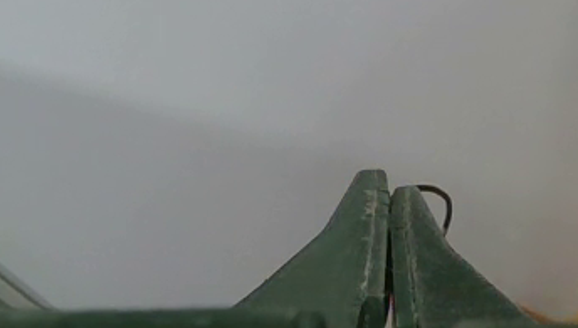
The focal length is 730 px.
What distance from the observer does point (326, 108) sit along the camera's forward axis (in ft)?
2.464

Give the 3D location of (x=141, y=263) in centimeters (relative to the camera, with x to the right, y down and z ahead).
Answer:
(-14.7, 10.0, 78.7)

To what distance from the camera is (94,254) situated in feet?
2.545

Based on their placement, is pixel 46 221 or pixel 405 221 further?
pixel 46 221

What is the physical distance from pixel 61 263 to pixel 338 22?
367 millimetres

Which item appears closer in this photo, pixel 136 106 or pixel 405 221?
pixel 405 221

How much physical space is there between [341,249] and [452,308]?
0.024 m

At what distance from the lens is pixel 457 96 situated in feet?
2.514

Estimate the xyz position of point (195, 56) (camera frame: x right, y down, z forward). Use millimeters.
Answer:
(-87, -105, 714)

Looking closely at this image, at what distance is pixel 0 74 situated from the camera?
69.8cm

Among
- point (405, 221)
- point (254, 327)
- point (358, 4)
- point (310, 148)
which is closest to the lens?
point (254, 327)

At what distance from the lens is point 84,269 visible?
78.0 cm

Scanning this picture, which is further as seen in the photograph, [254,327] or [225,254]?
[225,254]

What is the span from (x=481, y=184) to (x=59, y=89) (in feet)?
1.481

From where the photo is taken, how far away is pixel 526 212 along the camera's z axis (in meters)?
0.832

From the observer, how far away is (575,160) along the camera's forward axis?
2.677ft

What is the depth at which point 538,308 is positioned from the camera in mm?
886

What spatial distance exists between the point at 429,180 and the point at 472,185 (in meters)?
0.054

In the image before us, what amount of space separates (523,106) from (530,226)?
15.1cm

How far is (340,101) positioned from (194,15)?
17.0 cm

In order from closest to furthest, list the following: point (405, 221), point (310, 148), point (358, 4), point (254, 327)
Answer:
point (254, 327)
point (405, 221)
point (358, 4)
point (310, 148)

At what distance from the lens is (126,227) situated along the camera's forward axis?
0.770 meters

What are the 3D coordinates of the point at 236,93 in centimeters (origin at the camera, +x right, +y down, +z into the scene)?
(-5.0, -7.1, 73.3)
